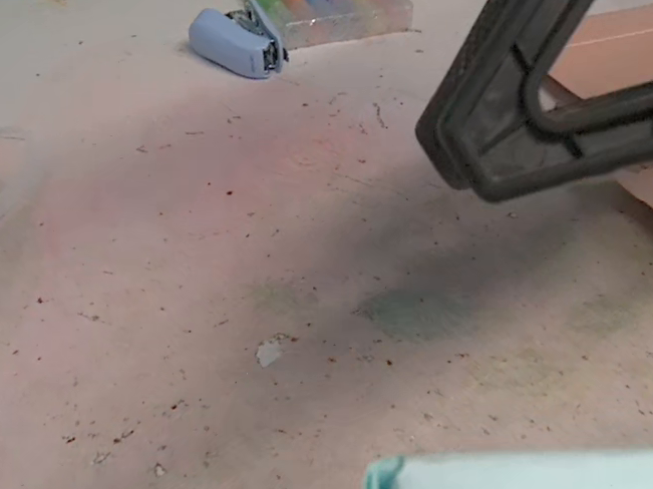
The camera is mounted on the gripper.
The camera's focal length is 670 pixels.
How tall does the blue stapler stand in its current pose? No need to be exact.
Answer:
1 inch
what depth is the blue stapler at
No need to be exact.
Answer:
17 inches
